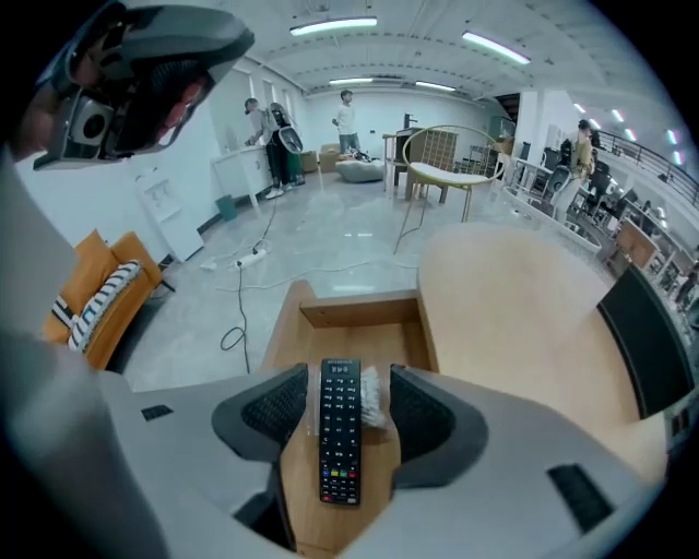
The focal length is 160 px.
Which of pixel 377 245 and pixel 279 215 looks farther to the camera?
pixel 279 215

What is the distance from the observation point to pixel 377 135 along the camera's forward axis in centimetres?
434.1

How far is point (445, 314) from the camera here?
0.453ft

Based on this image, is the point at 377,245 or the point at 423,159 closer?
the point at 377,245

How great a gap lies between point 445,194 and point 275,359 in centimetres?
212.2

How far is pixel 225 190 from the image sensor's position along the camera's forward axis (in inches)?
69.78

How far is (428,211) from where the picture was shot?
1456 millimetres

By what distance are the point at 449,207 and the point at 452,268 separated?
1.833 metres

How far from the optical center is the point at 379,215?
1394 millimetres

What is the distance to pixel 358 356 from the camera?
224 millimetres

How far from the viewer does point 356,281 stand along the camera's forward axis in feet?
2.736

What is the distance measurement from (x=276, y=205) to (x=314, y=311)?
2.071 meters

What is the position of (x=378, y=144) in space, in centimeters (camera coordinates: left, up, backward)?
(-96.2, 461.8, -453.2)

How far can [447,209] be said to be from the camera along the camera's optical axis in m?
1.501

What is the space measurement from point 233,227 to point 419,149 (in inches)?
81.00

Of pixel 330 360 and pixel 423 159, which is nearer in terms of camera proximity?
pixel 330 360

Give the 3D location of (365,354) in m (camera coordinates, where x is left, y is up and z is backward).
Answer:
(-0.022, -0.102, -0.224)

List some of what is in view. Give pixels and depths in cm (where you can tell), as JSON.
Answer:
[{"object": "black remote", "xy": [340, 431]}, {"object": "open wooden drawer", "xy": [356, 308], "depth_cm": 22.6}]
